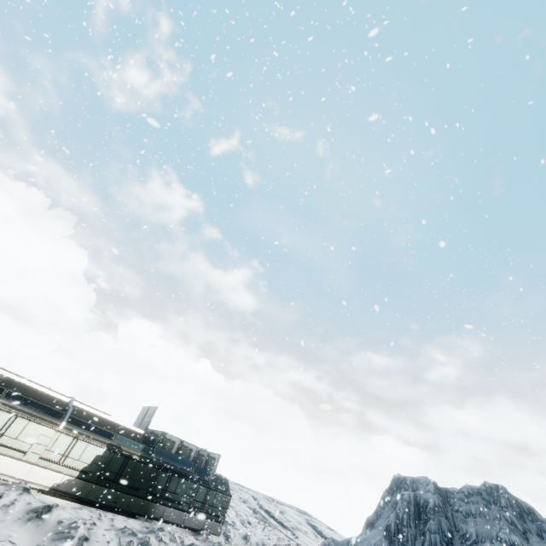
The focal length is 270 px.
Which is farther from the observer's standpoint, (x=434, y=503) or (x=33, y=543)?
(x=434, y=503)

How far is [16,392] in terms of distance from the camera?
16.7 metres

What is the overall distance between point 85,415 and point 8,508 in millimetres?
7876

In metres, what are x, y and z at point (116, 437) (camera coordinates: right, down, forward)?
(-11.06, 11.60, 19.28)

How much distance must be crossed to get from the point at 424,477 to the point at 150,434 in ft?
102

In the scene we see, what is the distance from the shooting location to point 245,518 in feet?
103

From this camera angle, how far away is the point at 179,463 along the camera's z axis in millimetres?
20562

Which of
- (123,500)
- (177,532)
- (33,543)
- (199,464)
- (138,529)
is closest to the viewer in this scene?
(33,543)

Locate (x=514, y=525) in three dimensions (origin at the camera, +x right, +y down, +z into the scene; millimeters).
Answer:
(21996, 22927, 24828)

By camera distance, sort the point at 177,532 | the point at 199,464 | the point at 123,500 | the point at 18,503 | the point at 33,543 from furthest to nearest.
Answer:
the point at 199,464 > the point at 177,532 > the point at 123,500 > the point at 18,503 > the point at 33,543

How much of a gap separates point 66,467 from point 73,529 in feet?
17.5

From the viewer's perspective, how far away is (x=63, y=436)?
54.9 ft

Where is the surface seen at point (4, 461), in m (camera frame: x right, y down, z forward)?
(-14.55, 10.25, 14.80)

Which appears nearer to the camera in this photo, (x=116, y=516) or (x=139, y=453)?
(x=116, y=516)

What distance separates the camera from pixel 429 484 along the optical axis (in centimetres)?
2942

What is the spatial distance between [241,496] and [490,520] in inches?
1227

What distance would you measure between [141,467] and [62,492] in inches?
172

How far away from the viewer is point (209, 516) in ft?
68.6

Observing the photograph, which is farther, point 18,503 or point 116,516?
point 116,516

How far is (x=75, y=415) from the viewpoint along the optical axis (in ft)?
62.5

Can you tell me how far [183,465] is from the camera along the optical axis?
816 inches

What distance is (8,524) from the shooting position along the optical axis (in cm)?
1133

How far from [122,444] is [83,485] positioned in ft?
9.40
